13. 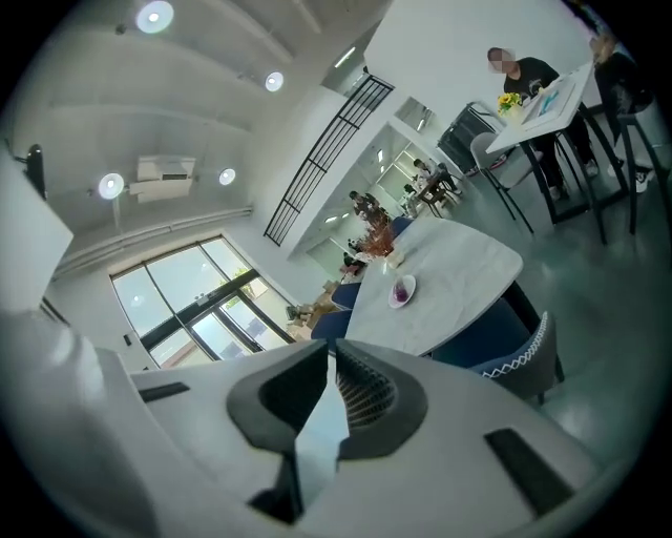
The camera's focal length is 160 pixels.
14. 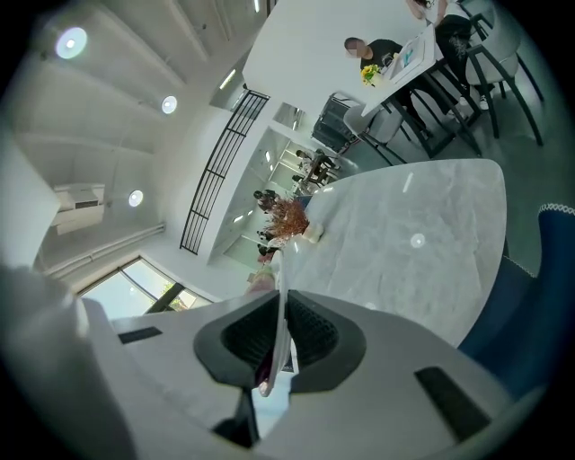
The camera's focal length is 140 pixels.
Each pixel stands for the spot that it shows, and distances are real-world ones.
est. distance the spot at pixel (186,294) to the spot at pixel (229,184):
3.72m
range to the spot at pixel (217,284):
4.10m
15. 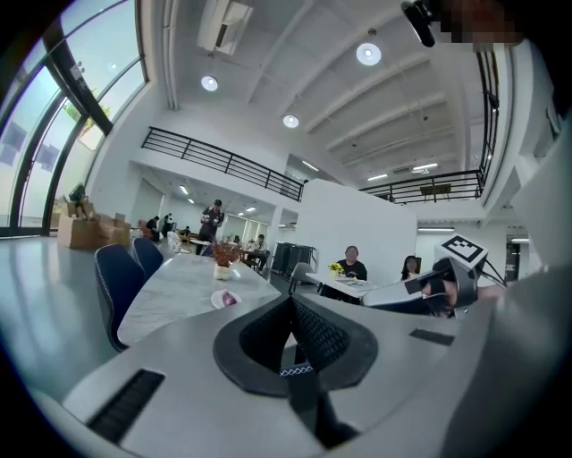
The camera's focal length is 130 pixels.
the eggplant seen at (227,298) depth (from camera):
0.45m
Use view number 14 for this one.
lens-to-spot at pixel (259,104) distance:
3.57m
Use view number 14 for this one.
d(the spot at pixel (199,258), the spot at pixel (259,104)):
5.83m
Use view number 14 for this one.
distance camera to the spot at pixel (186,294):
3.41m
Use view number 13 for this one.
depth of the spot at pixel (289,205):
4.93m
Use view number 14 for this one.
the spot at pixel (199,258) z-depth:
4.51m
